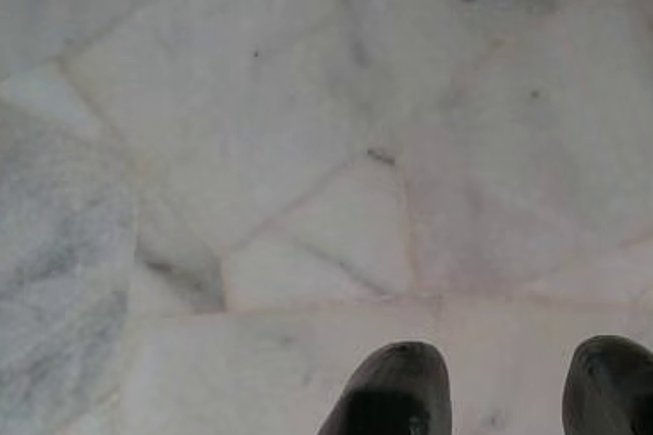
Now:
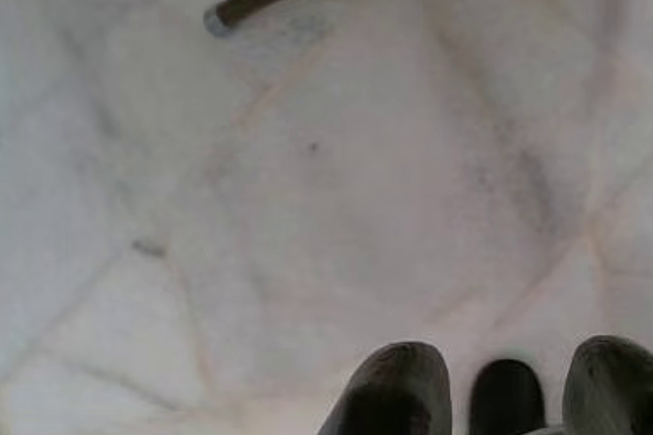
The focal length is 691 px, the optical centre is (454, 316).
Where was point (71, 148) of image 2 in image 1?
[327, 71]
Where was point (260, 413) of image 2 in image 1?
[459, 307]
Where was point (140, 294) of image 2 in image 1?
[367, 193]
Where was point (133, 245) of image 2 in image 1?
[368, 152]
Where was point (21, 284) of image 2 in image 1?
[266, 172]
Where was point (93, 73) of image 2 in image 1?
[355, 16]
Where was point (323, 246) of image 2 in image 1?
[533, 174]
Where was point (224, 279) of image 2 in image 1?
[442, 190]
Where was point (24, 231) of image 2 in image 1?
[276, 131]
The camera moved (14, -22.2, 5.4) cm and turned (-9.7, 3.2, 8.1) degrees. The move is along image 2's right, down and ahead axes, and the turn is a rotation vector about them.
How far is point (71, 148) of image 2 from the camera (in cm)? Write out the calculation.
Same point in image 1: (327, 71)
Lens distortion: small
Corrected for the turn = (327, 71) rotated by (9.7, -3.2, -8.1) degrees = (230, -49)
Parallax in y = -49 - 148 = -197 px
Pixels from centre = -49 - 316 = -365 px
Depth = (focal length × move down - pixels from centre × move ahead) / parallax = (691 × (-22.2) - (-365) × 5.4) / (-197) = (-15340.2 - (-1971)) / (-197) = -13369.2 / (-197) = 67.9 cm
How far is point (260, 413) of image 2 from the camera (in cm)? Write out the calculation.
Same point in image 1: (459, 307)
Lens distortion: small
Corrected for the turn = (459, 307) rotated by (9.7, -3.2, -8.1) degrees = (410, 191)
Parallax in y = 191 - 413 = -222 px
Pixels from centre = 191 - 316 = -125 px
Depth = (focal length × move down - pixels from centre × move ahead) / parallax = (691 × (-22.2) - (-125) × 5.4) / (-222) = (-15340.2 - (-675)) / (-222) = -14665.2 / (-222) = 66.1 cm
